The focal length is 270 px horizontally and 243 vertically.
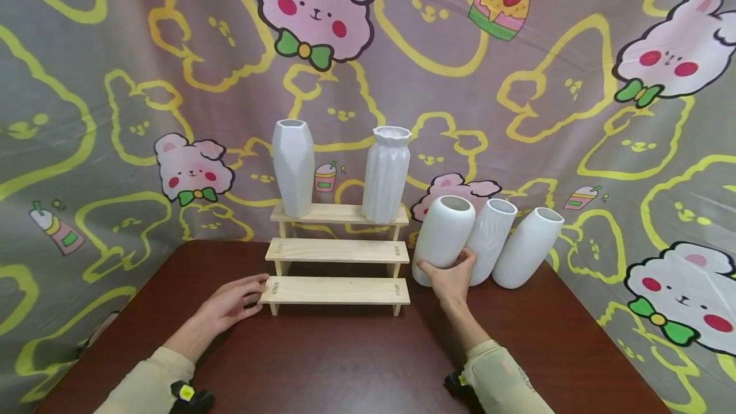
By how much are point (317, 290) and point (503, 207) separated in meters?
0.419

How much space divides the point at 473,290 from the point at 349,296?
313 millimetres

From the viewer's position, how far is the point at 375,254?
1.875ft

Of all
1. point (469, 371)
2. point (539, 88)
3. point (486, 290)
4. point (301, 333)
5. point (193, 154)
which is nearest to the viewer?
point (469, 371)

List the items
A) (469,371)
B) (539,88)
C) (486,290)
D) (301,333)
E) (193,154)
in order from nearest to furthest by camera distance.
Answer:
1. (469,371)
2. (539,88)
3. (301,333)
4. (193,154)
5. (486,290)

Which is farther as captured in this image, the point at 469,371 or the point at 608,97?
the point at 608,97

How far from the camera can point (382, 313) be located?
22.89 inches

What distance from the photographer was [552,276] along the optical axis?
0.691m

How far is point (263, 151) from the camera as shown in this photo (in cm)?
58.5

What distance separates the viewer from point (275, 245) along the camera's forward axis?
1.893 feet

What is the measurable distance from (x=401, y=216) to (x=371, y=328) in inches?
10.47

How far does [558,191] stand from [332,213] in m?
0.524

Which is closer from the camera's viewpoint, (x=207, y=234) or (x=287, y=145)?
(x=287, y=145)

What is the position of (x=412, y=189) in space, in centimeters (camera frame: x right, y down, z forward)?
(10.0, -4.4, 61.9)

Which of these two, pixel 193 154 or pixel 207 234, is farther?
pixel 207 234

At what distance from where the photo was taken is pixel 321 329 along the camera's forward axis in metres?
0.542

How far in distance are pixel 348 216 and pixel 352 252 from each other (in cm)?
8.5

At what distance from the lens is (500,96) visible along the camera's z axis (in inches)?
19.07

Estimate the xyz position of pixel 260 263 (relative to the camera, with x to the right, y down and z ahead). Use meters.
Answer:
(-0.285, 0.165, 0.716)

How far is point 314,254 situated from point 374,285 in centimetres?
14.8

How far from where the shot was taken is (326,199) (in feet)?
2.096

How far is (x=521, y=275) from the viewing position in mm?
619

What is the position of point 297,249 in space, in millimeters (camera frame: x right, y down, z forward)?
(-148, 99, 570)
